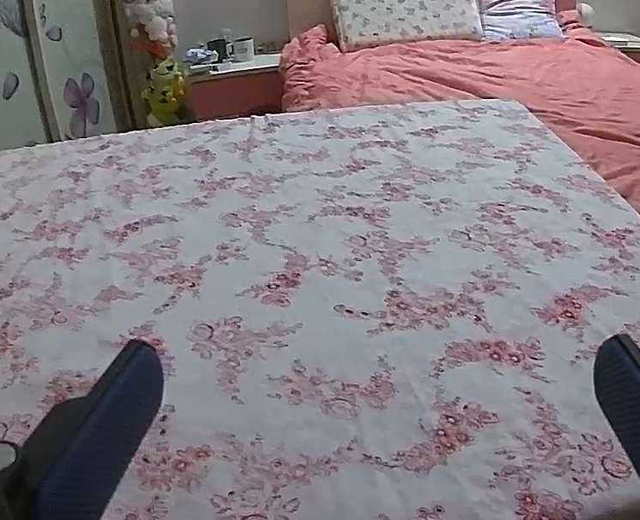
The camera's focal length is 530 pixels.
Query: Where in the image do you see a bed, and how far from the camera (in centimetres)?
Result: (597, 98), 142.7 cm
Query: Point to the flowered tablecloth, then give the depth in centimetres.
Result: (231, 260), 39.1 cm
